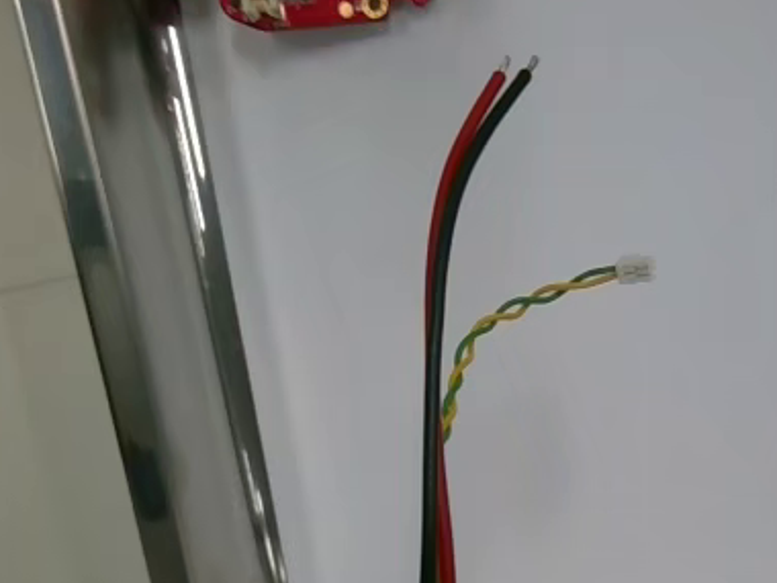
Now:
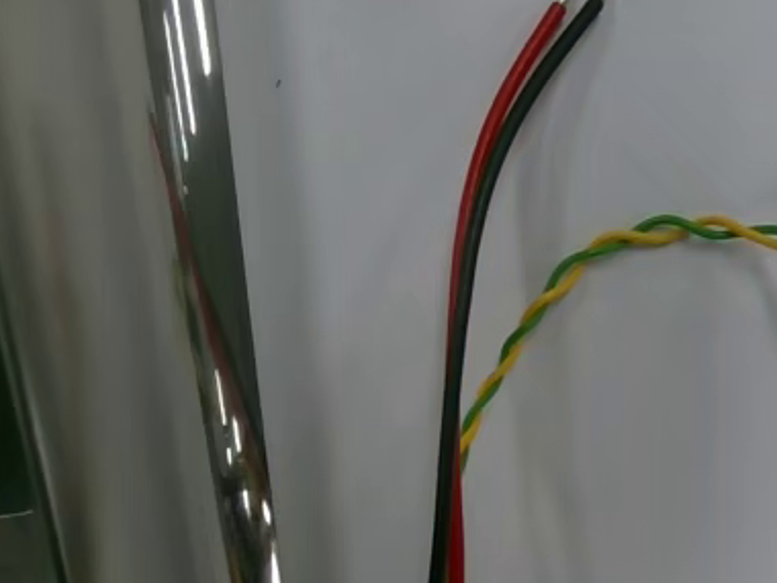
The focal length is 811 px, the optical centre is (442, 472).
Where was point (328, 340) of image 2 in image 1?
[272, 312]
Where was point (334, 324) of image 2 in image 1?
[274, 303]
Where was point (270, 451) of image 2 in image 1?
[248, 372]
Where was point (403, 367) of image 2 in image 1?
[310, 321]
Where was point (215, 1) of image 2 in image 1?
[206, 156]
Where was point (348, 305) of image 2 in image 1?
[280, 293]
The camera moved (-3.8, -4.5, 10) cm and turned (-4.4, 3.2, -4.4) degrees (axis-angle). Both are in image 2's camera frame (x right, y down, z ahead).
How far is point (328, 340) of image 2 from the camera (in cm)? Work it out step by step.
Same point in image 1: (272, 312)
Lens distortion: small
Without the rotation = (272, 312) rotated by (4.4, -3.2, 4.4) degrees = (236, 229)
Parallax in y = 229 - 340 = -111 px
Pixels from centre = 229 - 472 = -243 px
Depth = (focal length * move down - pixels from centre * move ahead) / parallax = (811 * (-4.5) - (-243) * 10) / (-111) = (-3649.5 - (-2430)) / (-111) = -1219.5 / (-111) = 11.0 cm
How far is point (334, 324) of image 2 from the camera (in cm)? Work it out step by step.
Same point in image 1: (274, 303)
Lens distortion: small
Without the rotation = (274, 303) rotated by (4.4, -3.2, 4.4) degrees = (239, 220)
Parallax in y = 220 - 324 = -104 px
Pixels from centre = 220 - 472 = -252 px
Depth = (focal length * move down - pixels from centre * move ahead) / parallax = (811 * (-4.5) - (-252) * 10) / (-104) = (-3649.5 - (-2520)) / (-104) = -1129.5 / (-104) = 10.9 cm
